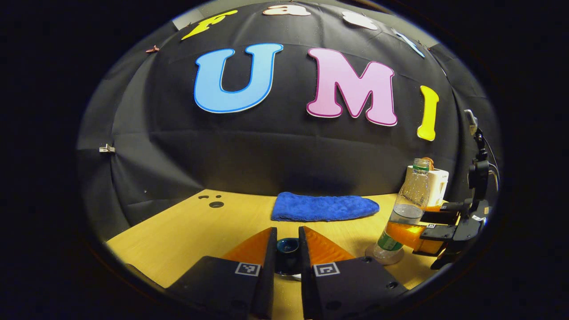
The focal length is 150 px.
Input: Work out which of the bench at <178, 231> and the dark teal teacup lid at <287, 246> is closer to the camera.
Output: The dark teal teacup lid is the nearer one.
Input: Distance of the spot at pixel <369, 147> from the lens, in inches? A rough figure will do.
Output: 17 inches, roughly.
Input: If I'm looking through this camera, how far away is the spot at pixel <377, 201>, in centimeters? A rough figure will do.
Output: Somewhere near 46 centimeters.
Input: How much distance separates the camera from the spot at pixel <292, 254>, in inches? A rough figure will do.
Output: It's roughly 4 inches from the lens.
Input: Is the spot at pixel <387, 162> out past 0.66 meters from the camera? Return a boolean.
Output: false
